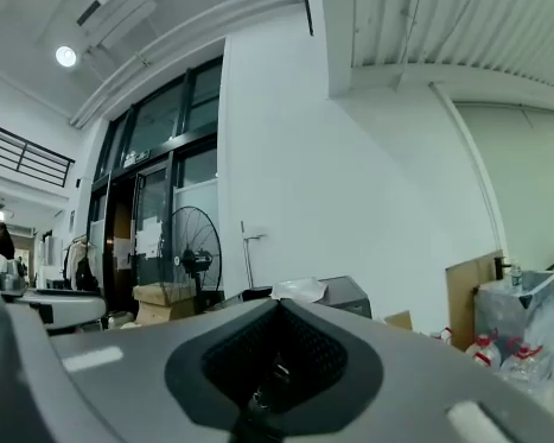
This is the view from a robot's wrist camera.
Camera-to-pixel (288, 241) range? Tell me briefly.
About 1.32 metres.
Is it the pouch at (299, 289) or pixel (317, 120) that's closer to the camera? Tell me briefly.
The pouch at (299, 289), it seems.
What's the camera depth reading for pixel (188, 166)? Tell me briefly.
2.24 metres or so.
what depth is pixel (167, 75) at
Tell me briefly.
Depth: 2.54 metres.
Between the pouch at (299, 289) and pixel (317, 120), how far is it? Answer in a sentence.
My estimate is 1.41 metres.
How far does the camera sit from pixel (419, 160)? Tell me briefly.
Depth: 1.14 metres.
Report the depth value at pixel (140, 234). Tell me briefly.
Roughly 2.19 metres from the viewpoint.
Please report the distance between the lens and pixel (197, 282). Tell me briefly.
1.25 metres or so.
